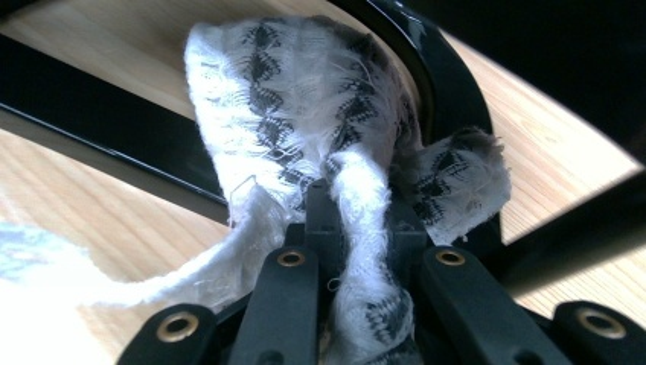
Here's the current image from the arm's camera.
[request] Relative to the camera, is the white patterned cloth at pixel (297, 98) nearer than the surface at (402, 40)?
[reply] Yes.
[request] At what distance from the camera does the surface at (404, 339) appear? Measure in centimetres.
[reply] Estimated at 6.8 cm.
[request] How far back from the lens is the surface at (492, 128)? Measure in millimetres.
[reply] The surface at (492, 128) sits about 200 mm away.
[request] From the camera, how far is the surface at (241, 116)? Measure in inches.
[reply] 3.8 in or so.
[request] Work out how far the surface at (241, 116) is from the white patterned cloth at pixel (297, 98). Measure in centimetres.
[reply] Straight line: 1.7 cm.
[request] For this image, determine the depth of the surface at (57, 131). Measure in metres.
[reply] The camera is 0.114 m from the surface at (57, 131).
